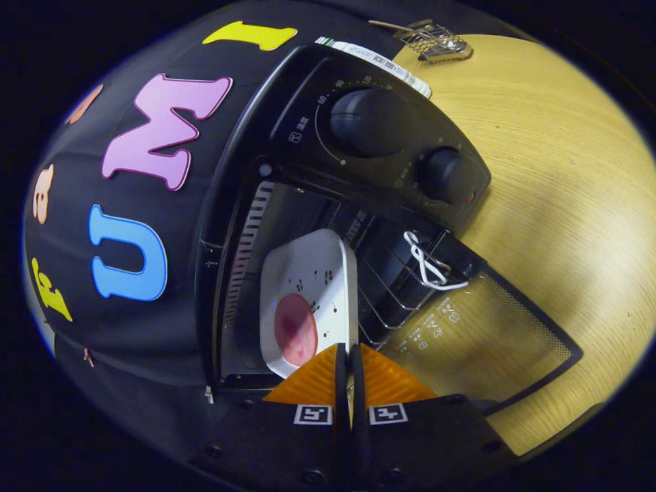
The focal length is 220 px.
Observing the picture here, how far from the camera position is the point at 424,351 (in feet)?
0.614

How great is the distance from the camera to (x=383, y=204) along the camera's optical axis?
0.116 meters

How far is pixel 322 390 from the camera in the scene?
3.30 inches

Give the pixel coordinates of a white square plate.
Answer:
[311,266]

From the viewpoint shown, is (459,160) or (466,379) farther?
(466,379)

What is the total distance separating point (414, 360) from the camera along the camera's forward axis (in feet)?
0.637

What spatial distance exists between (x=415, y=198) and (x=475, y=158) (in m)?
0.065

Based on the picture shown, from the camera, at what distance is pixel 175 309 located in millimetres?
609

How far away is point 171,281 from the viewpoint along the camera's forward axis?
570 mm

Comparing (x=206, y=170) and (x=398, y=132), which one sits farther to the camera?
(x=206, y=170)

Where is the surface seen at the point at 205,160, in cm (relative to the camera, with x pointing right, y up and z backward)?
(-32.3, 25.5, -47.8)

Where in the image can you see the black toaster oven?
(318, 137)

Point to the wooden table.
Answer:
(564, 192)

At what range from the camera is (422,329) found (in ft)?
0.650

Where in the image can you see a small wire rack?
(434, 42)

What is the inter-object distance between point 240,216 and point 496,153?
232mm

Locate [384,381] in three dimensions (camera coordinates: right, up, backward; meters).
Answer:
(0.026, -0.076, -0.088)

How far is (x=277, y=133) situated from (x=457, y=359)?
23.2 centimetres

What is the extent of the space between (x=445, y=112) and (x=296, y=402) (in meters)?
0.361

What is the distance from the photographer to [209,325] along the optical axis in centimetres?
13.8

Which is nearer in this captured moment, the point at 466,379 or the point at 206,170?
the point at 466,379
